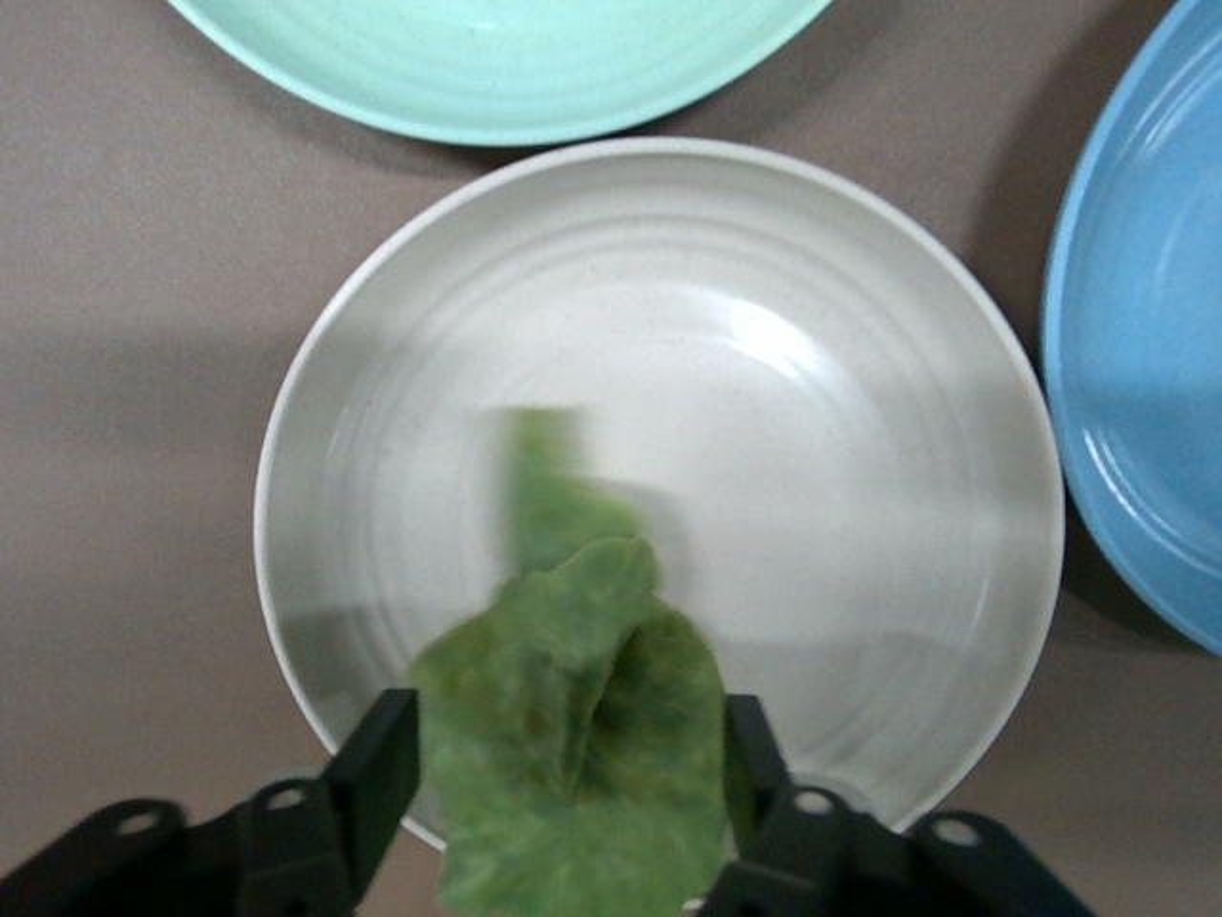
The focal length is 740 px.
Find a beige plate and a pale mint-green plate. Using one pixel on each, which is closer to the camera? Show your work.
Beige plate: pixel (821, 480), depth ≈ 19.2 cm
Pale mint-green plate: pixel (499, 58), depth ≈ 16.8 cm
Comparison: 16.8 < 19.2
Answer: pale mint-green plate
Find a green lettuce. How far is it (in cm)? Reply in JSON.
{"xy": [575, 767], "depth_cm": 15.1}
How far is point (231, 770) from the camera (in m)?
0.224
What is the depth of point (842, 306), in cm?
17.7
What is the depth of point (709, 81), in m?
0.155
